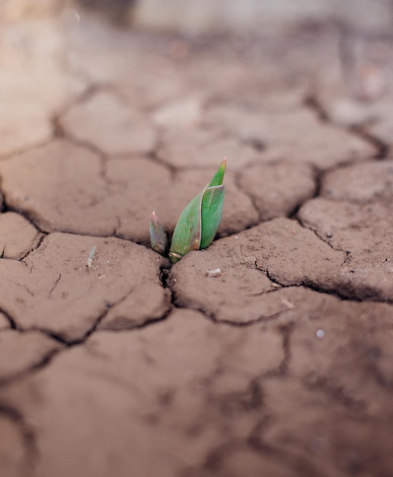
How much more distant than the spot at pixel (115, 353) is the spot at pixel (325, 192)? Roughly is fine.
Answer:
4 inches.
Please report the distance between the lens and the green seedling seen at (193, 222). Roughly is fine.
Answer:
13 inches.
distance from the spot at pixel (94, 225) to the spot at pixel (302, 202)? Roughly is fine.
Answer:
5 inches.
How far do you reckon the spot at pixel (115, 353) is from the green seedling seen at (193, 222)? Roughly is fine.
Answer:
3 inches.
